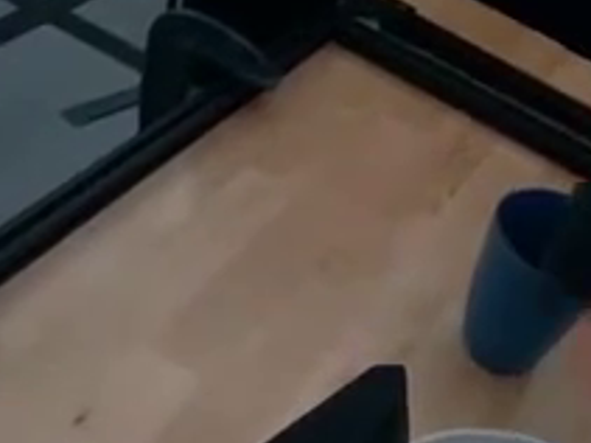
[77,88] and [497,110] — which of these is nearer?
[497,110]

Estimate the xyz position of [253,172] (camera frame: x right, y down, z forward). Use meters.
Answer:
(-0.027, -0.035, 0.668)

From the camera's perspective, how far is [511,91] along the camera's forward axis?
0.788m

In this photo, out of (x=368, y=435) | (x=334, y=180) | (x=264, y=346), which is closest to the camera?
(x=368, y=435)

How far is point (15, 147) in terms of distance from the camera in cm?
185.6

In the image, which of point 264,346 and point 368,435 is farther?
point 264,346

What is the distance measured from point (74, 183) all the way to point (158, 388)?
0.502 ft

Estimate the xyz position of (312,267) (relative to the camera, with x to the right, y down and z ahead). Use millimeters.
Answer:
(13, 31, 611)

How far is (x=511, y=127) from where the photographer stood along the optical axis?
2.497ft

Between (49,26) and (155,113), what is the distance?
151.8 cm

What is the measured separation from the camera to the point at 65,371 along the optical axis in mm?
522

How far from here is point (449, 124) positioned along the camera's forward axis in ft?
2.497

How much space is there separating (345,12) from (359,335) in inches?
13.81

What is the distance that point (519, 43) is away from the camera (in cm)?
86.7

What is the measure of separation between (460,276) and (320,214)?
4.24 inches

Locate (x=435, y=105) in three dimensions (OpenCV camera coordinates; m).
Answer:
(0.122, -0.100, 0.778)

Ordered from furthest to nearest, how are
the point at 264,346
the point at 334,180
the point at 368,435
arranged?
the point at 334,180, the point at 264,346, the point at 368,435

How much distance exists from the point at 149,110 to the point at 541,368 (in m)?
0.373

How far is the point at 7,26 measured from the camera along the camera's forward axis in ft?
7.020

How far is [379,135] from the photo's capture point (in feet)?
2.386

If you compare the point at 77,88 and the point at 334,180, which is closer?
the point at 334,180

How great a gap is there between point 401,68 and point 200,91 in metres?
0.187

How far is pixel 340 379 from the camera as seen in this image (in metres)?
0.547
